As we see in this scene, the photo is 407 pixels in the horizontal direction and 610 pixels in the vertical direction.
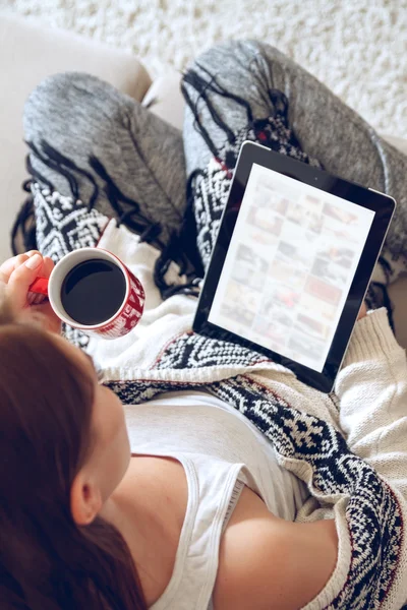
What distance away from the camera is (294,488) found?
74cm

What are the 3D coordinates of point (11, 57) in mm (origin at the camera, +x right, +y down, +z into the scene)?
(-306, -396, 1007)

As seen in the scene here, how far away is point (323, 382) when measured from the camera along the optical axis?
2.53 feet

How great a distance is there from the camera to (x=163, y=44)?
1.37 meters

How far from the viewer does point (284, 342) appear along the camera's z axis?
2.55ft

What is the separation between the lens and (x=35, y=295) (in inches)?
27.0

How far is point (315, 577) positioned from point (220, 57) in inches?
27.3

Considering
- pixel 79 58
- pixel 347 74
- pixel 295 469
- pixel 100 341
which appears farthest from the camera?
pixel 347 74

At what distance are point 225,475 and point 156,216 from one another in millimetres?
433

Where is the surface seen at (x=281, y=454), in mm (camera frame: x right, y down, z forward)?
(89, 171, 720)

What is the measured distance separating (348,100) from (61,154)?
2.26ft

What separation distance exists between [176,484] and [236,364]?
18 centimetres

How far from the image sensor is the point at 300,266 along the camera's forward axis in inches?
29.7

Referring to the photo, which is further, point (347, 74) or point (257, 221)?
point (347, 74)

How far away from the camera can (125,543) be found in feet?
1.76

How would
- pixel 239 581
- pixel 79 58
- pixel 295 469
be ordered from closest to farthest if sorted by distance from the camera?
pixel 239 581, pixel 295 469, pixel 79 58

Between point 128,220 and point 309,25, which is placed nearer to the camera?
point 128,220

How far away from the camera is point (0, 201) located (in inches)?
37.8

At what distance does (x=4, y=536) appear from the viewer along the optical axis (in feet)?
1.44

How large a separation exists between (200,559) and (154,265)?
0.44 meters

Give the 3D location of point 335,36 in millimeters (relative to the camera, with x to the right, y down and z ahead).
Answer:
(273, -557, 1306)

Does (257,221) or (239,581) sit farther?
(257,221)

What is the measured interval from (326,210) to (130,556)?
0.43 meters
